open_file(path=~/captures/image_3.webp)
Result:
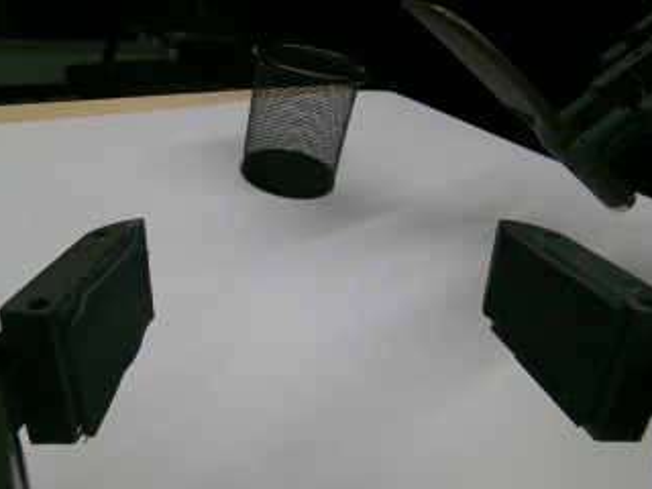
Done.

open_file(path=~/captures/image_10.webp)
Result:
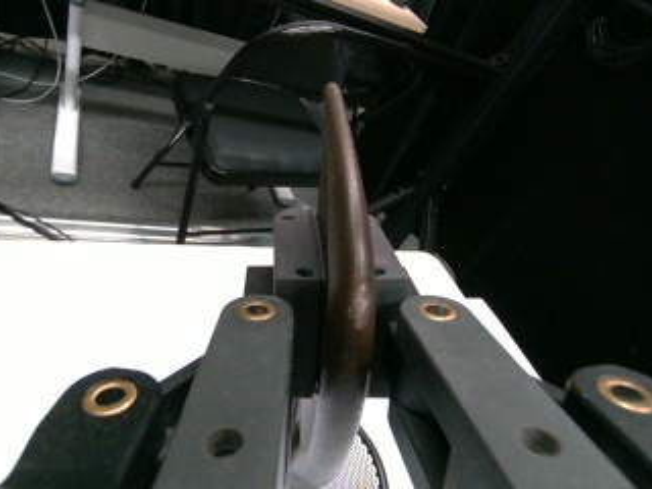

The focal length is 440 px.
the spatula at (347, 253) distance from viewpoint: 8.3 centimetres.
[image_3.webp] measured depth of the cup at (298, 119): 32.1 centimetres.
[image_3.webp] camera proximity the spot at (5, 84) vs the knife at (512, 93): The knife at (512, 93).
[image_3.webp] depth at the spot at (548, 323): 8.9 centimetres.
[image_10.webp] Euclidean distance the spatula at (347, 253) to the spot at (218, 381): 3.4 centimetres.
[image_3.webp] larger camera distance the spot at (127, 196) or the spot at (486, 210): The spot at (486, 210).
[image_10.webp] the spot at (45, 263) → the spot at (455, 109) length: 124.6 centimetres.
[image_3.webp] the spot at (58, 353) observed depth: 6.6 centimetres.
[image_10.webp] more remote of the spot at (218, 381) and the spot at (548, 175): The spot at (548, 175).
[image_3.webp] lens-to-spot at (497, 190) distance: 47.1 centimetres.
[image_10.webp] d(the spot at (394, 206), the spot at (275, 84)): 76.2 centimetres.
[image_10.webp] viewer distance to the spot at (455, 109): 135.8 centimetres.
